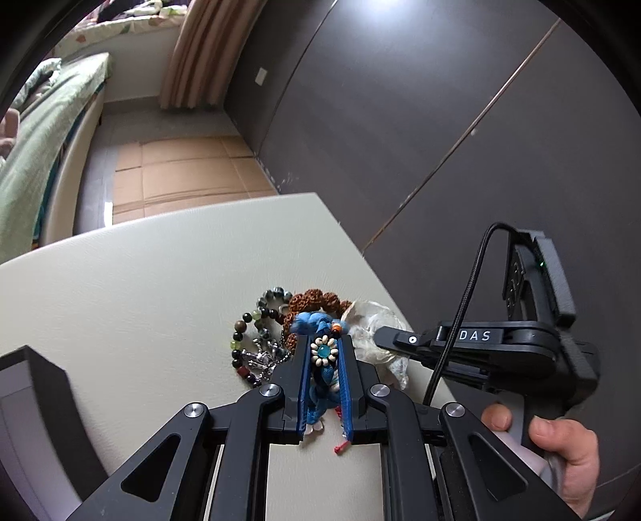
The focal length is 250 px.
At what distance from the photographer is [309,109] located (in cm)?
75.5

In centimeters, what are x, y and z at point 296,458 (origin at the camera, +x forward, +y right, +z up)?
(14.8, -1.9, -13.4)

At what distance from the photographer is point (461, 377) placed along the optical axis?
183mm

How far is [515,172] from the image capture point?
36.7 cm

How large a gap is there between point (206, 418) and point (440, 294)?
2.056ft

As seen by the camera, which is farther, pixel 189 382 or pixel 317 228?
pixel 317 228

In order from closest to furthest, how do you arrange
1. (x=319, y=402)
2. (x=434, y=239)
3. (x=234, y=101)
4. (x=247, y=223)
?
(x=319, y=402) → (x=247, y=223) → (x=434, y=239) → (x=234, y=101)

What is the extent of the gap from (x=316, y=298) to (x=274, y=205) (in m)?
0.136

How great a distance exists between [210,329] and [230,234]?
10.1 cm

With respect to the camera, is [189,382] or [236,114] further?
[236,114]

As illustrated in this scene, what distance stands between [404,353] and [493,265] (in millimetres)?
437

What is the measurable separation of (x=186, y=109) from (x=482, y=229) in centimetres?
168.8

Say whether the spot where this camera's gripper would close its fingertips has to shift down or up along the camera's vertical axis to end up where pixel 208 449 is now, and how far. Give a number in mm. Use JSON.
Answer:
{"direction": "down", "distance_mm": 21}

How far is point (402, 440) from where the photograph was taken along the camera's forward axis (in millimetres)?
55

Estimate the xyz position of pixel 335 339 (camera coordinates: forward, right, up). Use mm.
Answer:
(122, 7, -31)

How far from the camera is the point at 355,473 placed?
0.155 meters

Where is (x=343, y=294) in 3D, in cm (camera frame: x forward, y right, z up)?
(25.2, 2.1, -1.7)

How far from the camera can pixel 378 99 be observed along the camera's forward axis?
1.818ft

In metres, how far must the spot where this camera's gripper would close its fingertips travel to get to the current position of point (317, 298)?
0.082

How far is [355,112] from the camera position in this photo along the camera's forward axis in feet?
2.054

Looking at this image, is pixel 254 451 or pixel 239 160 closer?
pixel 254 451

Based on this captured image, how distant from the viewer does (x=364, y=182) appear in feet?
2.240

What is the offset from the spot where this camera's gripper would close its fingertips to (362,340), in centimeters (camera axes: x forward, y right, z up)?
(6.1, 3.3, -1.4)

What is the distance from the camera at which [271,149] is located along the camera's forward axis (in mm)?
989

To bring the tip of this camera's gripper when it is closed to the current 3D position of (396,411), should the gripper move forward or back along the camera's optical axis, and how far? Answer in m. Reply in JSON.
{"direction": "back", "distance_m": 0.063}

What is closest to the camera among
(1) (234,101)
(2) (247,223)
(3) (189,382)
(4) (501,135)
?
(3) (189,382)

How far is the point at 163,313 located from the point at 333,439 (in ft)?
0.551
